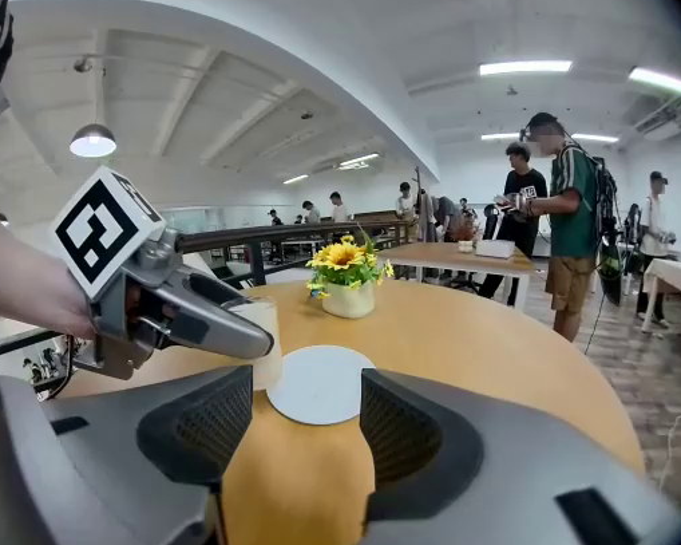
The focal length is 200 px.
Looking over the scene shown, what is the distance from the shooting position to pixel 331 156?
542.7cm

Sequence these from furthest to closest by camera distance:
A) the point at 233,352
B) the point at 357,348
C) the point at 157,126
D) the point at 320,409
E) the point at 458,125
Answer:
the point at 458,125
the point at 157,126
the point at 357,348
the point at 320,409
the point at 233,352

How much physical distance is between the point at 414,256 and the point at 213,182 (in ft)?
21.25

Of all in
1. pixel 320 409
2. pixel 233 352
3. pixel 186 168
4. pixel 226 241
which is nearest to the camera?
pixel 233 352

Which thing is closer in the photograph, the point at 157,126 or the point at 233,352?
the point at 233,352

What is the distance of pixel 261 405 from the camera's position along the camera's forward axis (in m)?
0.21

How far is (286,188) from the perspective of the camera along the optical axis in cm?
594.9

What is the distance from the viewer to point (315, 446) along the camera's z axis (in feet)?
0.54

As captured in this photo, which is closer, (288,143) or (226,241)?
(226,241)

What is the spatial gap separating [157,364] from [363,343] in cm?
38.5

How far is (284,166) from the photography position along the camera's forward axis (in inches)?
224.10

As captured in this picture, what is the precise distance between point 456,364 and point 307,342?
259mm

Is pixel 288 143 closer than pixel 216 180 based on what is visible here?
Yes

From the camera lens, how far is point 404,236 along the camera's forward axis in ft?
9.77

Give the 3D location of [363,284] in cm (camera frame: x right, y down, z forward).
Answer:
(5.1, 2.7, 45.6)

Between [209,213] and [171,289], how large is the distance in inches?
262.21

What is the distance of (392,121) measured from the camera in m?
2.29

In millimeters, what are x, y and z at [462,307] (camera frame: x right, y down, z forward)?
(314, 87, 490)

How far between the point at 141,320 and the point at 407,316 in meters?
0.47

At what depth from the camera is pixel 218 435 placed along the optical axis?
5.6 centimetres

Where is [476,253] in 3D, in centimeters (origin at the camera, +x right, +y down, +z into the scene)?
(86.7, -11.9, 119.3)

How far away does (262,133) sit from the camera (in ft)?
13.35
